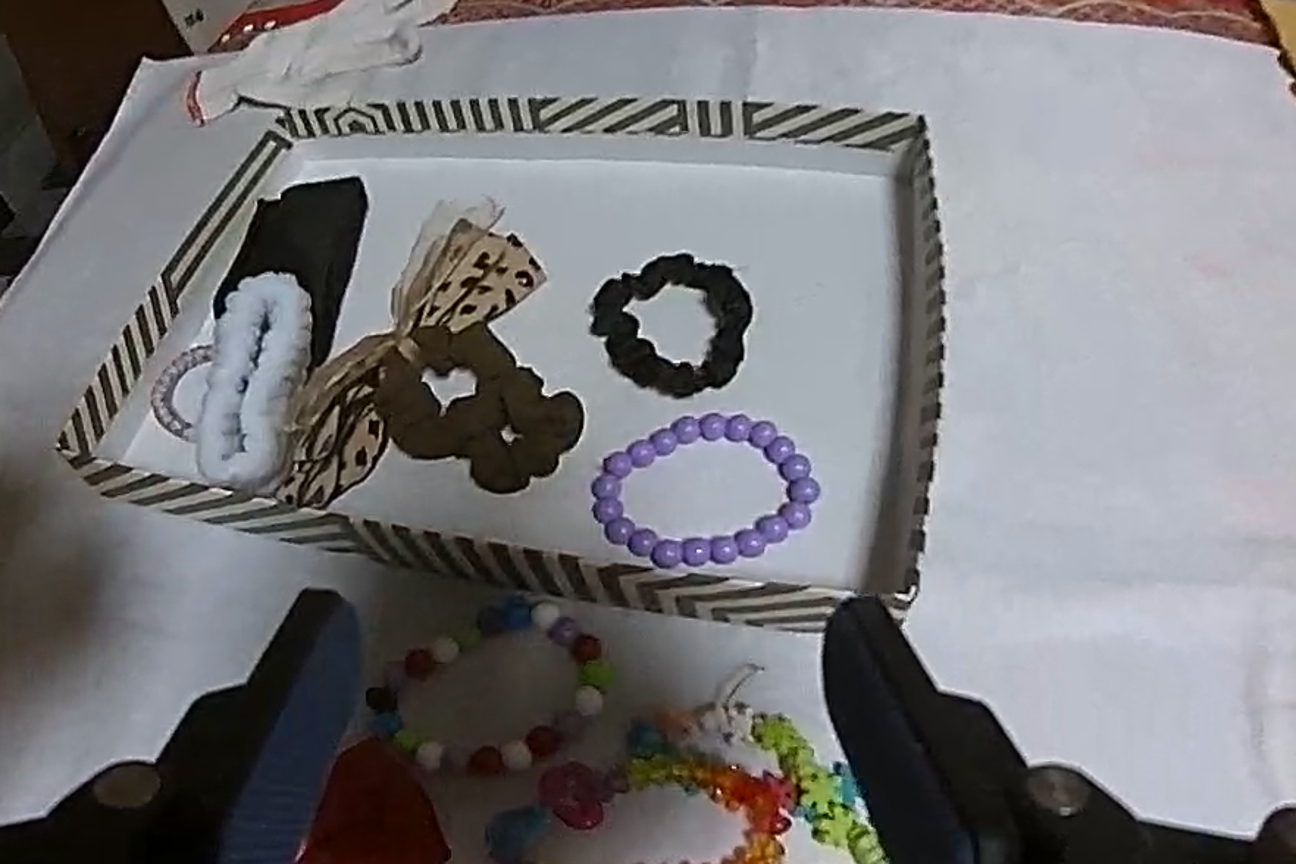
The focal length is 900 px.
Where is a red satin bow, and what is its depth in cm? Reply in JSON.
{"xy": [373, 847], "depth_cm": 22.2}
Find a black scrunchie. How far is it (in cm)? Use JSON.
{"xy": [725, 296], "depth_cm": 34.1}
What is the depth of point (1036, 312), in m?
0.331
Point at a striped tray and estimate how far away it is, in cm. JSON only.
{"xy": [888, 150], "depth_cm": 37.7}
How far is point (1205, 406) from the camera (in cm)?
28.8
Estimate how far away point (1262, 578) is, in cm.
24.1
